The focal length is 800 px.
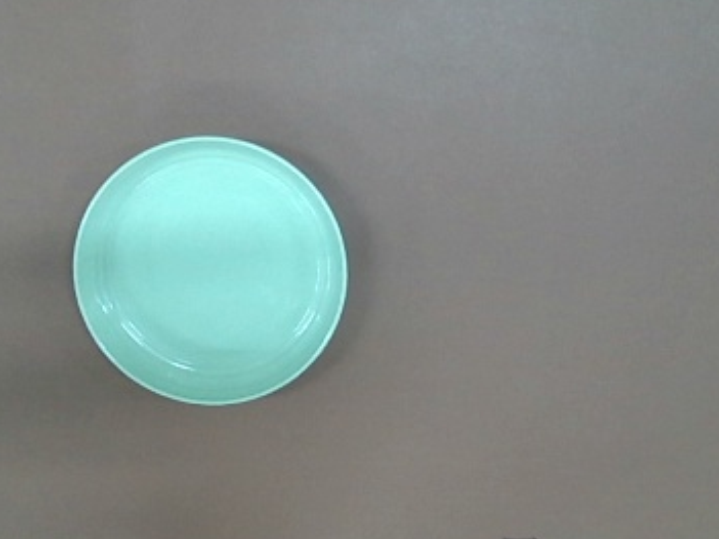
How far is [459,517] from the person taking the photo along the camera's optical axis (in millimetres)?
639

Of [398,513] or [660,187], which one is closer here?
[660,187]

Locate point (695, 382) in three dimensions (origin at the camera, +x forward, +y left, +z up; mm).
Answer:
(625, -260, -87)

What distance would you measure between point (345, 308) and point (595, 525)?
0.269m

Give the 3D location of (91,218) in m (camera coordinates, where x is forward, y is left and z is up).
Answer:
(0.560, 0.193, 0.037)

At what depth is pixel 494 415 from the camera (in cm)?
62.4

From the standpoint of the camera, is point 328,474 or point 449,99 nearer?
point 449,99

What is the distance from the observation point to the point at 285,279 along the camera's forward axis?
0.594 m

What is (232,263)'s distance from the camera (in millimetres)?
591

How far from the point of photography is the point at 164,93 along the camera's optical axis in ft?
1.870

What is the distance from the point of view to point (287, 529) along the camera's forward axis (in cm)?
63.5

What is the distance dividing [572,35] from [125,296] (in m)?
0.378

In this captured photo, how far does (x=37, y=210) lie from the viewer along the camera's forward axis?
22.88 inches

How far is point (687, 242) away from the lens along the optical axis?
60.5 cm

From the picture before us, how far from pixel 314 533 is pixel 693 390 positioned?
0.318 meters

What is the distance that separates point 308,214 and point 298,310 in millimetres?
74

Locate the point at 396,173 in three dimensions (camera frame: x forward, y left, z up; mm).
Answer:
(587, -27, 71)

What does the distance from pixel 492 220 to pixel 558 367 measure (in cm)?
12.7

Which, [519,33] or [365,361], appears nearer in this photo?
[519,33]

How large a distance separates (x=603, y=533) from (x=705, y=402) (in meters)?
0.133

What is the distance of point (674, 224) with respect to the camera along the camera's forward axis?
0.602m
